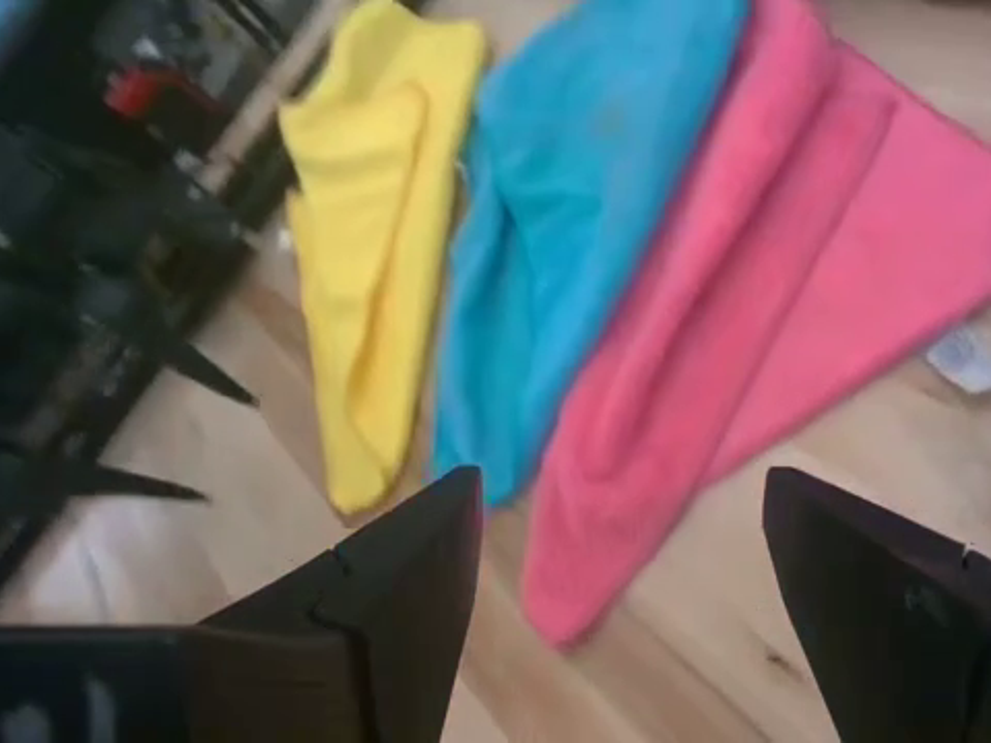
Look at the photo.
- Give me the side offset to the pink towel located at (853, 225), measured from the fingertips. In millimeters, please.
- 120 millimeters to the right to line up with the pink towel located at (853, 225).
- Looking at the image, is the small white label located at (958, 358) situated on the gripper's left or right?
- Should be right.
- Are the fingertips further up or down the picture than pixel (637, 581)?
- The fingertips are further up in the picture.
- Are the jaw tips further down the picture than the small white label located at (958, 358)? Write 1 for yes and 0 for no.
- 1.
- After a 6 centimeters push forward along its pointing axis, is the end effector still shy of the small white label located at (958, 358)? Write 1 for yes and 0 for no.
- 1
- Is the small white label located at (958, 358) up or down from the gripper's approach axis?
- To aim directly at the small white label located at (958, 358), the end effector must shift, in its own frame, down.
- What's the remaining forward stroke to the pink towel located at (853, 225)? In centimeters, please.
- 20.4 centimeters along the approach axis.
